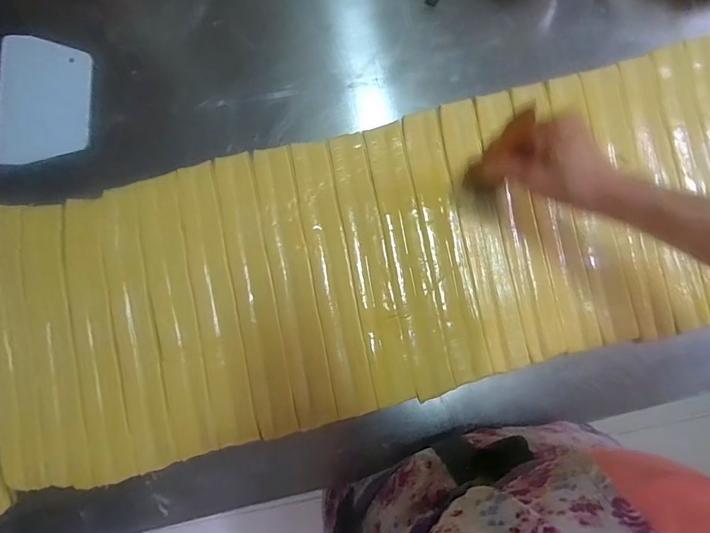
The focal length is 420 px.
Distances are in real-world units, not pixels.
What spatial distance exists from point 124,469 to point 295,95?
18.27 inches

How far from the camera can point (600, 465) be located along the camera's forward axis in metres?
0.23

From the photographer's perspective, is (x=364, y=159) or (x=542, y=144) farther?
(x=364, y=159)

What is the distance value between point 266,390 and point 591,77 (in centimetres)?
53.5

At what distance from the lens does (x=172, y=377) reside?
0.48 metres

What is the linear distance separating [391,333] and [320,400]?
11.0 cm

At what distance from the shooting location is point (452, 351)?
1.568ft

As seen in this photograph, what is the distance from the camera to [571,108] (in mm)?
487

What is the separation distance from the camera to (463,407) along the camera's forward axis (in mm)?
484

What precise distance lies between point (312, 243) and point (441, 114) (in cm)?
22.1

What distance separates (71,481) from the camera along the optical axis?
1.545ft

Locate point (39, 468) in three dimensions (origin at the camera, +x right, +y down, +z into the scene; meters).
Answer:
(-0.343, 0.220, 0.470)

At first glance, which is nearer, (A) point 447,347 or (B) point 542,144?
(B) point 542,144

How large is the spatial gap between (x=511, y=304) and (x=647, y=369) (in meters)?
0.18

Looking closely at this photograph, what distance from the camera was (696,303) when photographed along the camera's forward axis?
0.48 m

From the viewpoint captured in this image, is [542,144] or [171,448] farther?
[171,448]

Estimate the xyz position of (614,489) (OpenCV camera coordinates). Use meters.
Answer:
(0.132, 0.113, 0.211)

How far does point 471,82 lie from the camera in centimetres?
52.3

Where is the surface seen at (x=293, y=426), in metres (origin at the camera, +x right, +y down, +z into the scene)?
(-0.068, 0.177, 0.470)

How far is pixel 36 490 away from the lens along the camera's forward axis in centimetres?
46.9

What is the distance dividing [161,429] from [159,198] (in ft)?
0.86
